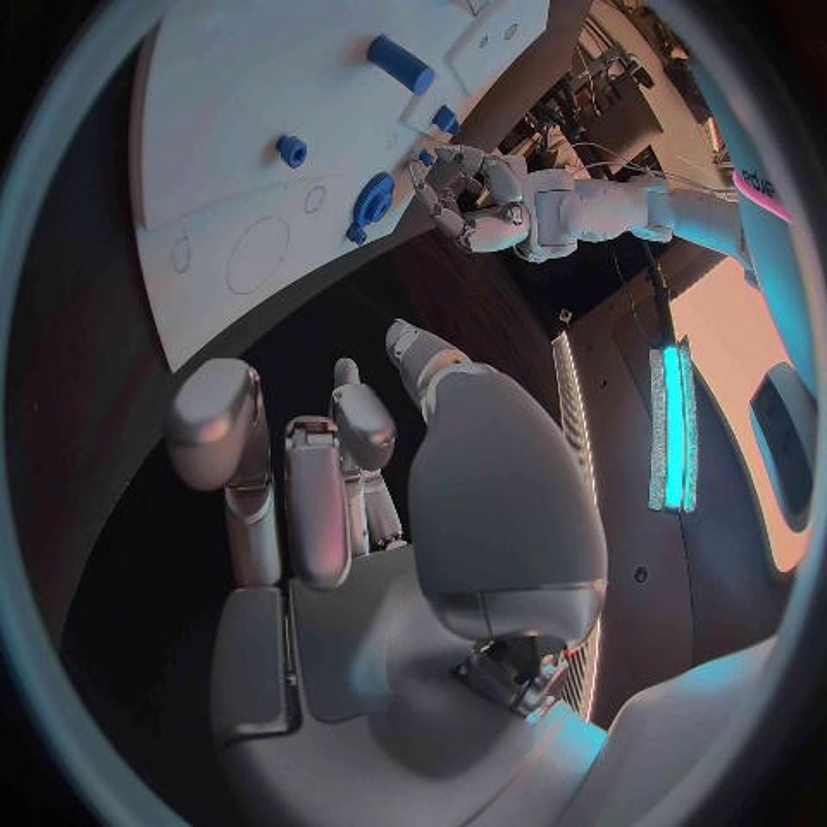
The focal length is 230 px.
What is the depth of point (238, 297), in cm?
16.0
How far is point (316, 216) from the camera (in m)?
0.179
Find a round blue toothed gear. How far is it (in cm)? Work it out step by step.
Pixel: (374, 198)
Edges: (354, 242), (387, 174)
Apparent size = √((387 − 354)² + (242 − 174)²) = 76 px
Physical size ≈ 7.8 cm
Distance from the camera = focal length × physical size ÷ apparent size = 230 × 7.8 ÷ 76 = 23.6 cm
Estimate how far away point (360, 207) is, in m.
0.218
